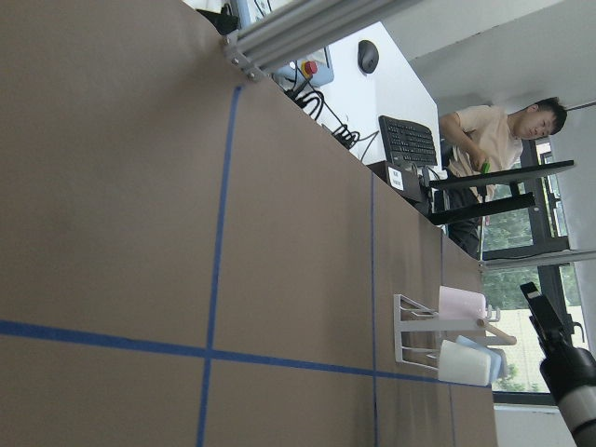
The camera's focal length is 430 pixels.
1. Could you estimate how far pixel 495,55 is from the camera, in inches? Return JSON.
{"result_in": 89.6}
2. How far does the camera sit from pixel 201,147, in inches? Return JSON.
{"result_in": 20.3}
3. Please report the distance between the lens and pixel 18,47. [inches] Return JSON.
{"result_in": 14.2}
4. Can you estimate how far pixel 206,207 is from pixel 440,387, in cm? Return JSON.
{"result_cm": 77.9}
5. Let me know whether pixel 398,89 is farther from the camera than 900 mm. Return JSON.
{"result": true}
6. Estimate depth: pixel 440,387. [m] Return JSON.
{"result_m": 1.009}
